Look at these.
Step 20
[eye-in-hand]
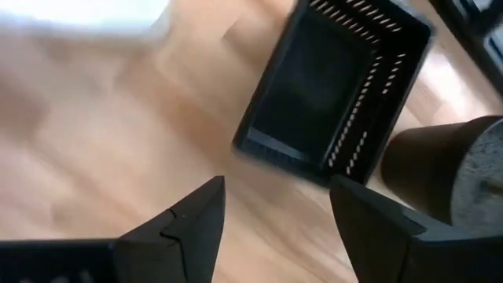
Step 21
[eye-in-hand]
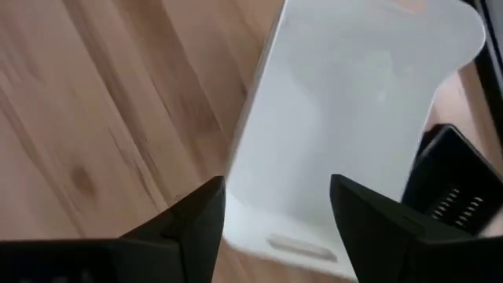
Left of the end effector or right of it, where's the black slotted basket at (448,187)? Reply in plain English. It's right for the black slotted basket at (448,187).
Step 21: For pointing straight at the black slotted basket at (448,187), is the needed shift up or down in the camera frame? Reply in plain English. Should be down.
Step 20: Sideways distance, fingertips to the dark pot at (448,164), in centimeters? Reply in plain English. 14.0 centimeters to the right to line up with the dark pot at (448,164).
